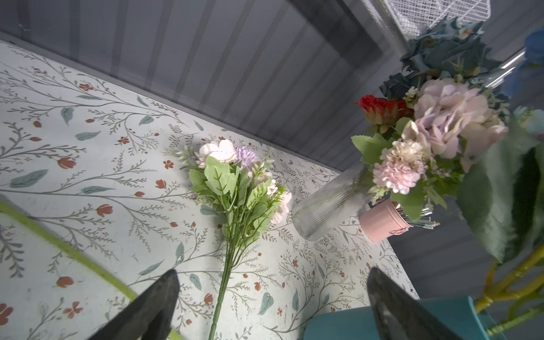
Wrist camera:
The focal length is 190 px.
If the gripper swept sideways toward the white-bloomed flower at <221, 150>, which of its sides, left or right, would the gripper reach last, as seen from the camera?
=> left
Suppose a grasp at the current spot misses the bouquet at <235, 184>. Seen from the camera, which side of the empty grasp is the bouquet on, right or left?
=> left
